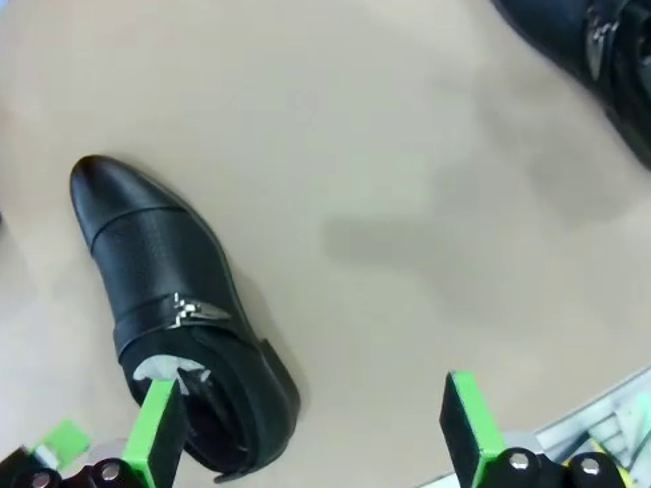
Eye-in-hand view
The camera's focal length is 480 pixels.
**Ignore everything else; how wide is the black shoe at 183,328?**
3.8 in

